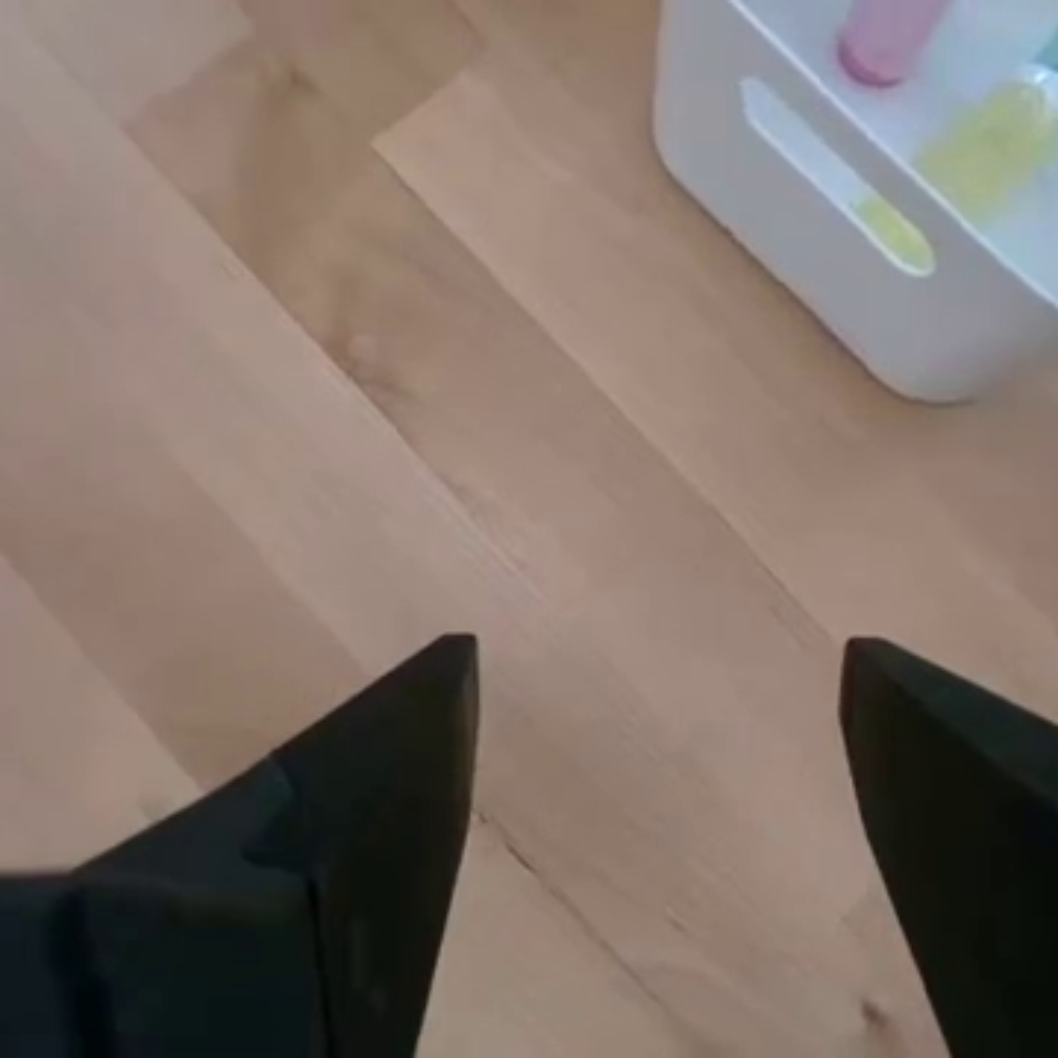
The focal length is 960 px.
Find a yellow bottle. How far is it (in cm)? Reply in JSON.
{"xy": [1012, 133], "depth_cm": 25.2}
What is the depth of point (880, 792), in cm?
9.7
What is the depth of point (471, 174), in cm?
26.8
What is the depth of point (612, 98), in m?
0.275
